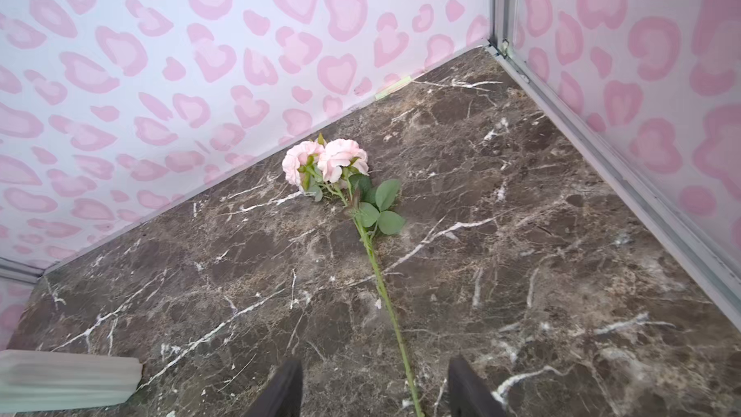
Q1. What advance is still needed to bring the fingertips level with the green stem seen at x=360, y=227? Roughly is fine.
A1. about 26 centimeters

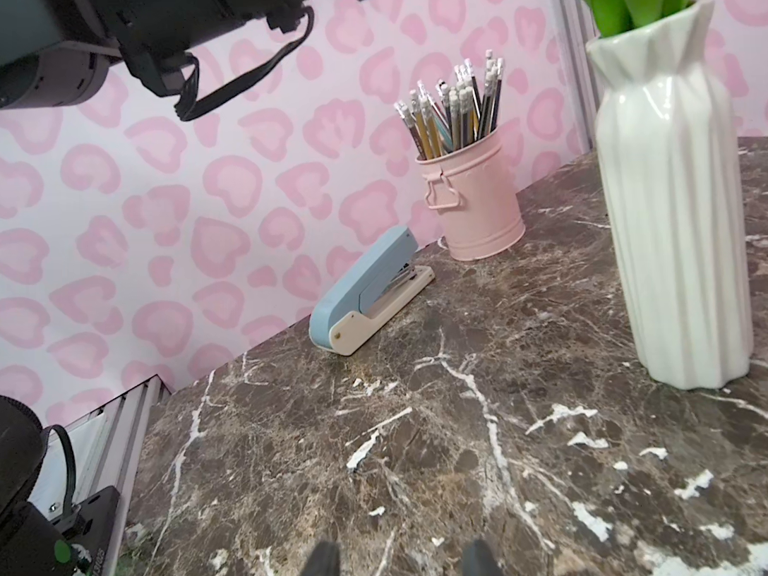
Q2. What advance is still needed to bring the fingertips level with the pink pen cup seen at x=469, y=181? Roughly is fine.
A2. about 42 centimeters

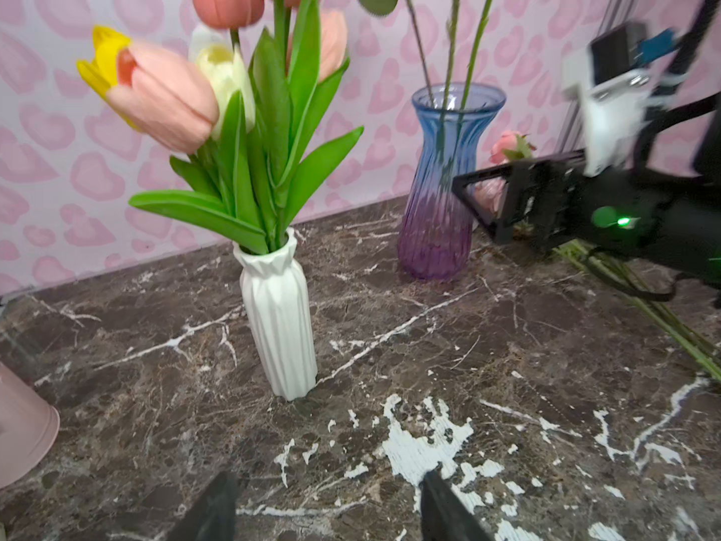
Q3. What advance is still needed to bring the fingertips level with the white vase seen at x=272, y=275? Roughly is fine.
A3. about 19 centimeters

